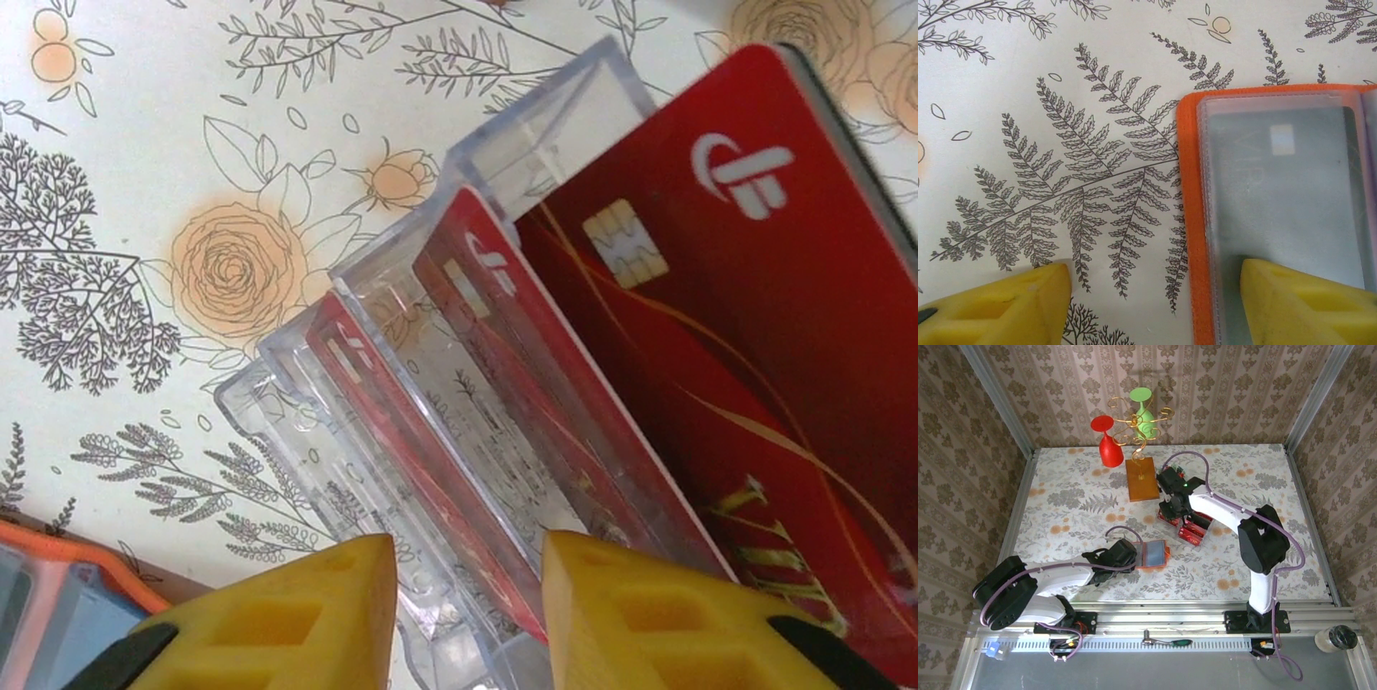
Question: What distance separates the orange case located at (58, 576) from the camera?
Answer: 167 mm.

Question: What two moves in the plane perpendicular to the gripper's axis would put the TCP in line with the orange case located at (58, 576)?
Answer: 123 mm left, 62 mm down.

